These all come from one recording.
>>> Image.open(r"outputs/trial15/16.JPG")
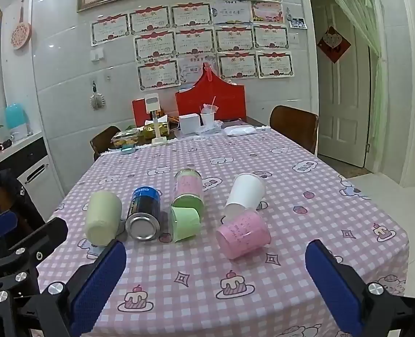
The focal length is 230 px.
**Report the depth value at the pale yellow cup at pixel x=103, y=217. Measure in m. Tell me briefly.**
The camera is 0.381 meters from the pale yellow cup at pixel x=103, y=217.

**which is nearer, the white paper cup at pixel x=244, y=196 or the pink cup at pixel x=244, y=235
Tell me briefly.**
The pink cup is the nearer one.

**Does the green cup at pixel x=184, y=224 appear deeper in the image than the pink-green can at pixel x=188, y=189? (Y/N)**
N.

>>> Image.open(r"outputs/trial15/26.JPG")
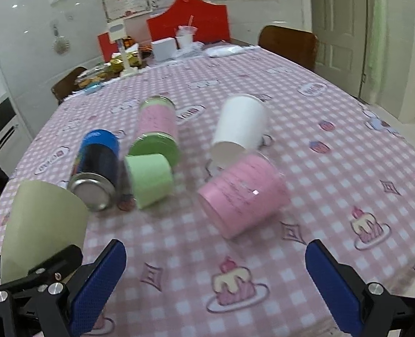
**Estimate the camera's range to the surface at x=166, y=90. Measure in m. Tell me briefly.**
Approximately 0.553 meters.

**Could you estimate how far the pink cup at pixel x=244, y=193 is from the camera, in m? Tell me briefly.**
The depth is 0.186 meters.

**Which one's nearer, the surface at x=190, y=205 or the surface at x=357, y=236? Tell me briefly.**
The closer one is the surface at x=357, y=236.

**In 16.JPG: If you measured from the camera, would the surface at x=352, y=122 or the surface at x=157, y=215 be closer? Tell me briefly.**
That would be the surface at x=157, y=215.

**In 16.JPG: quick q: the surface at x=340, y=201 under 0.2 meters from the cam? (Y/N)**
N.

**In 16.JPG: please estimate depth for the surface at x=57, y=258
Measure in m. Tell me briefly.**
Somewhere near 0.358 meters.

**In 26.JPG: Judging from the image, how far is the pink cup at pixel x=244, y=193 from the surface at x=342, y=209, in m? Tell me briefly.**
Roughly 0.121 meters.

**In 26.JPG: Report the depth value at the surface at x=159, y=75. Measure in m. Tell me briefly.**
Looks like 0.680 meters.

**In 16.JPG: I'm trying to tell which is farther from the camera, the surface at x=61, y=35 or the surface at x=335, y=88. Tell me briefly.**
The surface at x=335, y=88 sits farther back.

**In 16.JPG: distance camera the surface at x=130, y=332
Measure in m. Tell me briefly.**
0.229 meters from the camera.

